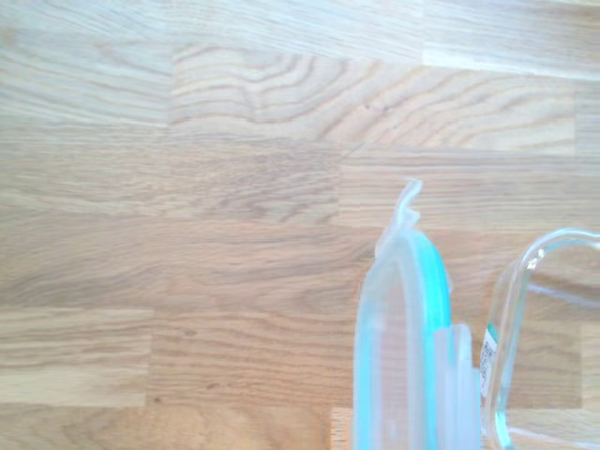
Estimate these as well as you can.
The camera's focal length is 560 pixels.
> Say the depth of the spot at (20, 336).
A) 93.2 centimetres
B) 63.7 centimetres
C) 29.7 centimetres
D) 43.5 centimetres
C) 29.7 centimetres
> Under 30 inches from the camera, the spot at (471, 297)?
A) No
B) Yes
B) Yes
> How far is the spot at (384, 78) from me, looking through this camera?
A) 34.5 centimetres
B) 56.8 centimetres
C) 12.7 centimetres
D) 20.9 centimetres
A) 34.5 centimetres
